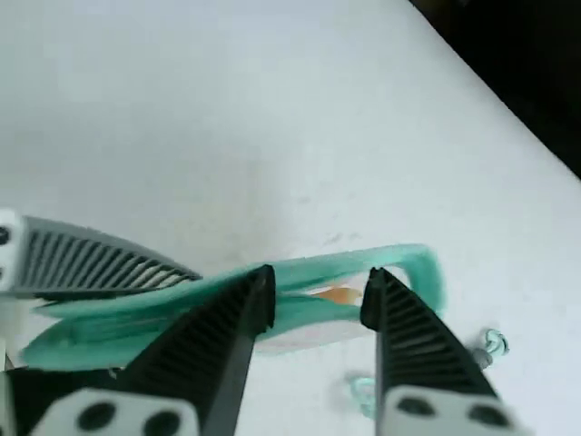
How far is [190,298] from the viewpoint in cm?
14.5

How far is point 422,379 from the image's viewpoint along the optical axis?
87 millimetres

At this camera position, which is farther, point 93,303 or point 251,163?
point 251,163

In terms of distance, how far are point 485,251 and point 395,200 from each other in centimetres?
8.8

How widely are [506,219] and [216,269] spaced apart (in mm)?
249

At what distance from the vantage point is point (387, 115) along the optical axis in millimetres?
355

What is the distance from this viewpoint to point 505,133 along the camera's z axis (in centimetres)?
37.4

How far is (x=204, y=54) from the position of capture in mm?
335

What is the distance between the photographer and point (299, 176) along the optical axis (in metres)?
0.33

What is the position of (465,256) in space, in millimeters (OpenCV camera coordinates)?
(149, 37, 343)

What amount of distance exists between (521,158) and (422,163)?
0.318 ft

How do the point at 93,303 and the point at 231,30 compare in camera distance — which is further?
the point at 231,30

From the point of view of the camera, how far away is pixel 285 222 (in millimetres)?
320

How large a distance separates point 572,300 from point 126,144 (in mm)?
389

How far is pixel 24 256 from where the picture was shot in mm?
125

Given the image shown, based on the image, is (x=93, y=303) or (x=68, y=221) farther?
(x=68, y=221)

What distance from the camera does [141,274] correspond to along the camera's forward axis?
0.462 ft

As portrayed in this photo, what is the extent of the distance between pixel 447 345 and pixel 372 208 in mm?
246

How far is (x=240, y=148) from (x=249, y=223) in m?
0.06

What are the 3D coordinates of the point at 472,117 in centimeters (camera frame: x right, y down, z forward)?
(16.8, -8.4, 37.1)

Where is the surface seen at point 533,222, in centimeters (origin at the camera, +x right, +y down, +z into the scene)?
(21.7, 0.9, 36.2)
